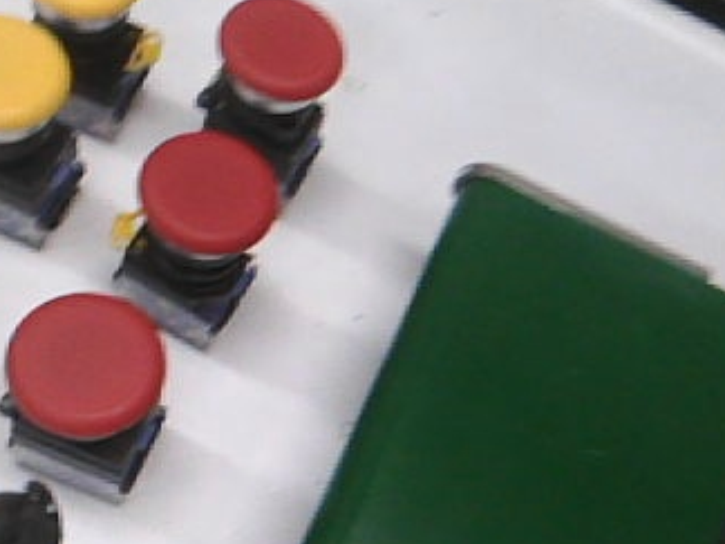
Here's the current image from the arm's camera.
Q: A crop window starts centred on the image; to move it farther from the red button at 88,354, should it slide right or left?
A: Right
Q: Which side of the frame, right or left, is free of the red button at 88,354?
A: Right
